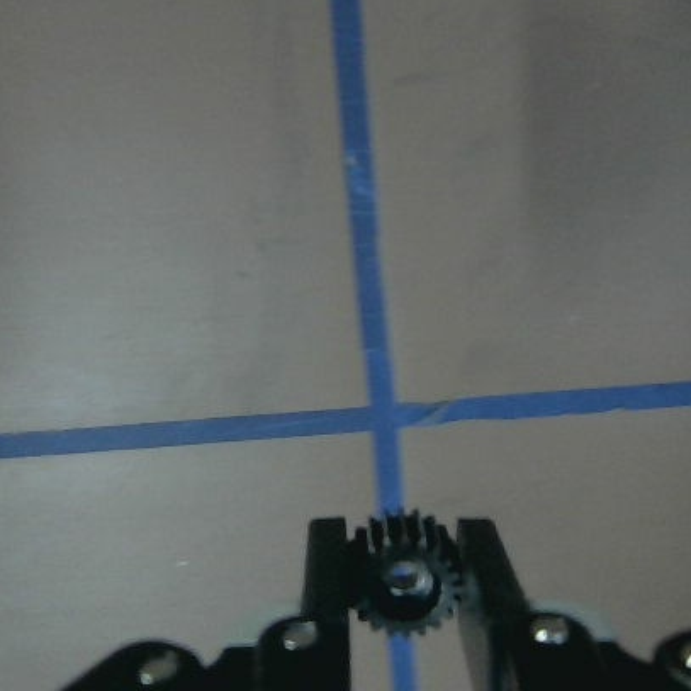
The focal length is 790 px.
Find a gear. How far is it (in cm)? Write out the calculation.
Location: (404, 554)
Edge pixels: (358, 574), (461, 571)
Size in pixels = √((461 − 358)² + (574 − 571)²) = 103 px
True size ≈ 1.8 cm
Distance from the camera = focal length × true size ÷ size in pixels = 790 × 1.8 ÷ 103 = 13.8 cm
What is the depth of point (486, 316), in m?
0.284
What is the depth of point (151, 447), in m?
0.294
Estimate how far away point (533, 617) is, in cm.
11.7
